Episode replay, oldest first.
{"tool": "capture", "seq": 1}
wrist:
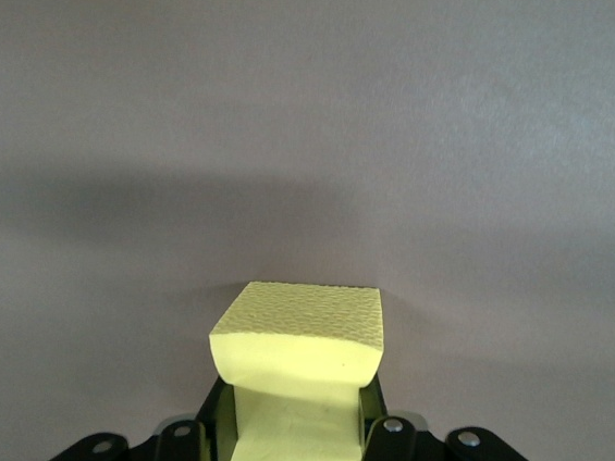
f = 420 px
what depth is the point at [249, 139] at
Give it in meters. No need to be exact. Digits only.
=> 0.19
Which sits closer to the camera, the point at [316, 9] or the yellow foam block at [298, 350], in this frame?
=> yellow foam block at [298, 350]
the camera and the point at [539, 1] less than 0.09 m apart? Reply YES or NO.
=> NO
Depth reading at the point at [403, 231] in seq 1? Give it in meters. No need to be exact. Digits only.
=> 0.19
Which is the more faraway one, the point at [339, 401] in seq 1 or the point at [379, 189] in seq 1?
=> point at [379, 189] in seq 1
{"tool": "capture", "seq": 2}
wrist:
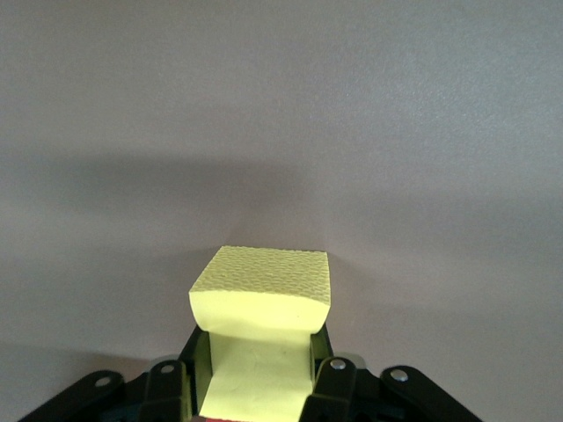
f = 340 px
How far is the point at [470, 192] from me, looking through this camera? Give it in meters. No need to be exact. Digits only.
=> 0.18
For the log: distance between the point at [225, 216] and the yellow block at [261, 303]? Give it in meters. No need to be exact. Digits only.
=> 0.07
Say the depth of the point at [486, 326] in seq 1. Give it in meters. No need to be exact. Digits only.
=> 0.19
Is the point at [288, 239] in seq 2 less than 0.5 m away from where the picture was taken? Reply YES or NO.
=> YES
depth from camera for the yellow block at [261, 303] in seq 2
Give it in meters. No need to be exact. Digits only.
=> 0.13
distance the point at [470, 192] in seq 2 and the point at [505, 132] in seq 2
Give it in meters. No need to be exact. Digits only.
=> 0.04
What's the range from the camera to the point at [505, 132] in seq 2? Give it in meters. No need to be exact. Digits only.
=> 0.18
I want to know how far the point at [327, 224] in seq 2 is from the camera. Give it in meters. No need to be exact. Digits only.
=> 0.19
